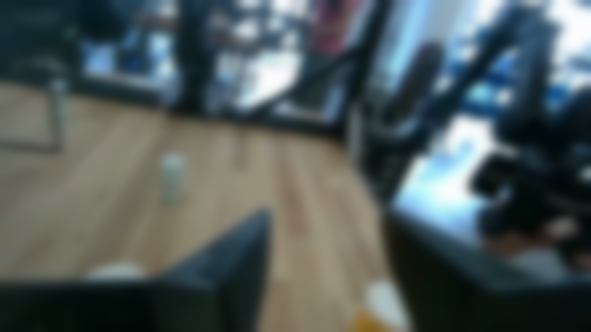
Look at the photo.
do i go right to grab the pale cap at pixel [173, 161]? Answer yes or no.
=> No.
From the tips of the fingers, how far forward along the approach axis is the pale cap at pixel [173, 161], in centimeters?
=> About 26.3 cm.
